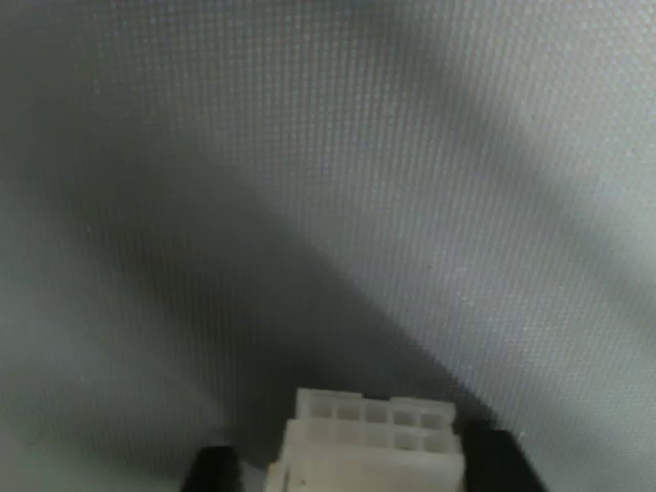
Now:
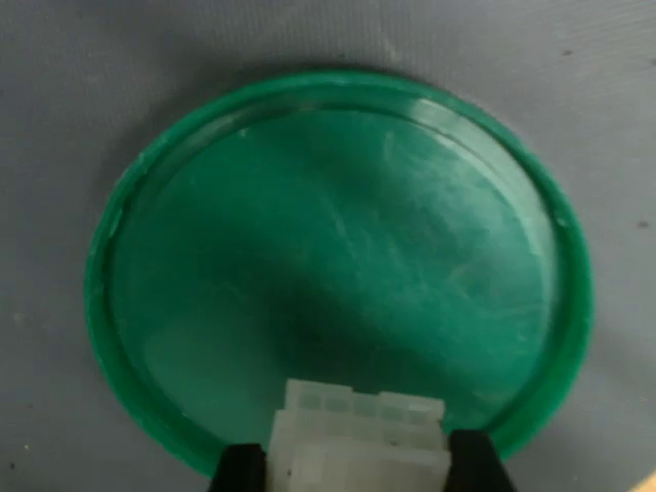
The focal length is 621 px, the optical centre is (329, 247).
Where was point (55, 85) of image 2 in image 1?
out of view
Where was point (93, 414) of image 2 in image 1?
out of view
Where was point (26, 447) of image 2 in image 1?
out of view
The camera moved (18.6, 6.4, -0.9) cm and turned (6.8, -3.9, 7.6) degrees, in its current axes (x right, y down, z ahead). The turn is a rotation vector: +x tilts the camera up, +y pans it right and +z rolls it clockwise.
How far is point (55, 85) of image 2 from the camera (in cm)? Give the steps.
Same point in image 1: out of view, so can't triangulate
Estimated depth: about 10.3 cm
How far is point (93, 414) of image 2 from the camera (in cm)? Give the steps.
Same point in image 1: out of view, so can't triangulate
Estimated depth: about 13.2 cm
